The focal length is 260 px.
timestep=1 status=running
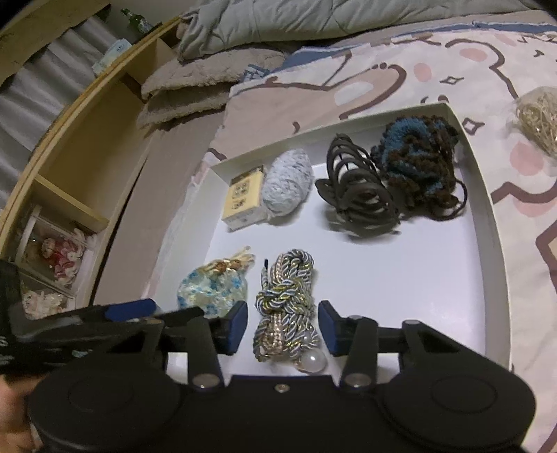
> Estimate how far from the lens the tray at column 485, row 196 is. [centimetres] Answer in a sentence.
As far as I can tell, the tray at column 485, row 196 is 13.8 centimetres from the camera.
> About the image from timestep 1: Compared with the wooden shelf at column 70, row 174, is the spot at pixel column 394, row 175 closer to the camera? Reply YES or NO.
YES
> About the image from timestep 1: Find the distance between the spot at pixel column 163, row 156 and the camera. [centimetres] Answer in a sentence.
Relative to the camera, the spot at pixel column 163, row 156 sits at a depth of 61.5 centimetres.
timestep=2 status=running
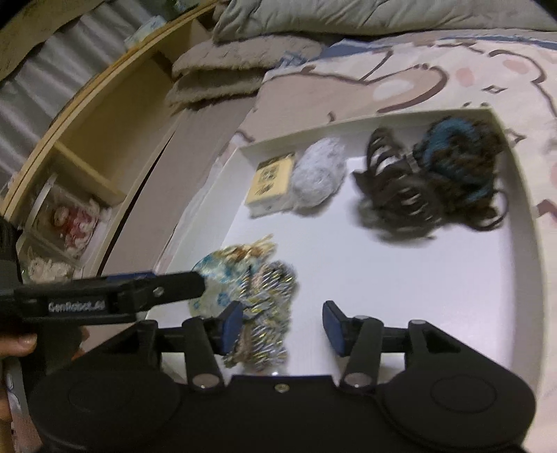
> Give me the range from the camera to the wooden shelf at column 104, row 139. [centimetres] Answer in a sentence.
Measured from the camera, the wooden shelf at column 104, row 139 is 66.5 centimetres away.
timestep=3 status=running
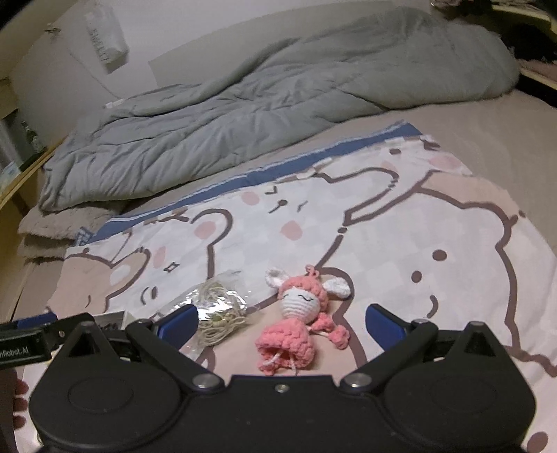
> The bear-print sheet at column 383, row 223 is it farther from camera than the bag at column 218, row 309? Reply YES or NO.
YES
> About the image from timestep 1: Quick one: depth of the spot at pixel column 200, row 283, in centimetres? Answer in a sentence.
Looking through the camera, the spot at pixel column 200, row 283 is about 26.3 centimetres away.
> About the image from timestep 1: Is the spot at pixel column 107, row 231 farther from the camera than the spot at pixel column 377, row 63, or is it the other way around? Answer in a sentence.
Depth comparison of the spot at pixel column 107, row 231 and the spot at pixel column 377, row 63: the farther is the spot at pixel column 107, row 231.
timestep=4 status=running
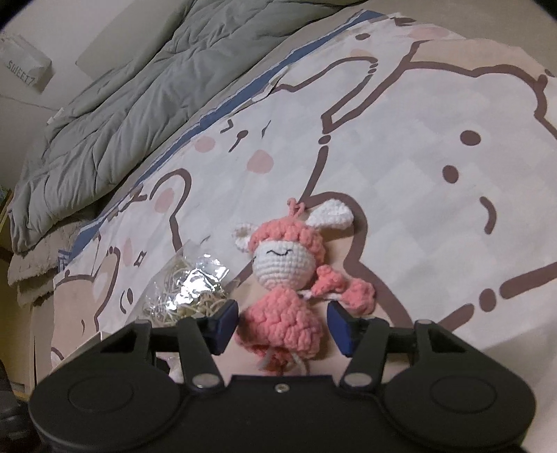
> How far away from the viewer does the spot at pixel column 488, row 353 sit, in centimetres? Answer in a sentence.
Measured from the camera, the spot at pixel column 488, row 353 is 10.6 centimetres away.
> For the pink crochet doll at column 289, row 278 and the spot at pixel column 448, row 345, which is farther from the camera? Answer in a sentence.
Measured from the camera, the farther of the pink crochet doll at column 289, row 278 and the spot at pixel column 448, row 345 is the pink crochet doll at column 289, row 278.
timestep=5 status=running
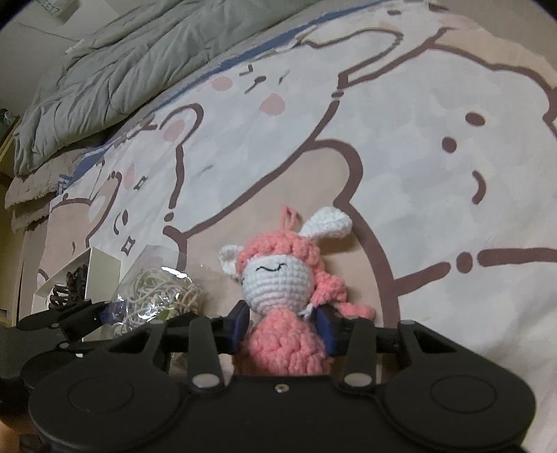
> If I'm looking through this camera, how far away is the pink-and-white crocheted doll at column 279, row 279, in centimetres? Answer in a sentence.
From where the picture was taken, the pink-and-white crocheted doll at column 279, row 279 is about 12.3 centimetres away.
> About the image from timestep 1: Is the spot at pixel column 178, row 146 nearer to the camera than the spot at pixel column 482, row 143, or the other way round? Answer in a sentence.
Comparing how far the spot at pixel column 482, row 143 and the spot at pixel column 178, row 146 are from the camera, the nearer is the spot at pixel column 482, row 143.
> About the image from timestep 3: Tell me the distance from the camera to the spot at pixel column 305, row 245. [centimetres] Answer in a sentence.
In camera coordinates, the spot at pixel column 305, row 245 has a depth of 37.1 centimetres.
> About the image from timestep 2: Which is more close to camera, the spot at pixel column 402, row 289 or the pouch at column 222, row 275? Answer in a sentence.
Of the pouch at column 222, row 275 and the spot at pixel column 402, row 289, the one nearer the lens is the spot at pixel column 402, row 289.
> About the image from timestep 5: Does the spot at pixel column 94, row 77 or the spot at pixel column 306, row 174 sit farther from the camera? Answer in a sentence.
Between the spot at pixel column 306, row 174 and the spot at pixel column 94, row 77, the one that lies farther from the camera is the spot at pixel column 94, row 77.
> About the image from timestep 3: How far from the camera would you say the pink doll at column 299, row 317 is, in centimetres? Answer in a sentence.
The pink doll at column 299, row 317 sits 26.0 centimetres from the camera.
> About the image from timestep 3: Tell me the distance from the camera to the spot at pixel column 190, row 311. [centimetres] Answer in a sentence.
As far as I can tell, the spot at pixel column 190, row 311 is 11.3 centimetres from the camera.
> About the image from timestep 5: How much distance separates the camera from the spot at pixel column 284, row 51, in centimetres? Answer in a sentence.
The distance between the lens and the spot at pixel column 284, row 51 is 31.2 centimetres.
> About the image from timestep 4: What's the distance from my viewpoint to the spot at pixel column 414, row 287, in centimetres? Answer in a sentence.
As far as I can tell, the spot at pixel column 414, row 287 is 15.1 centimetres from the camera.
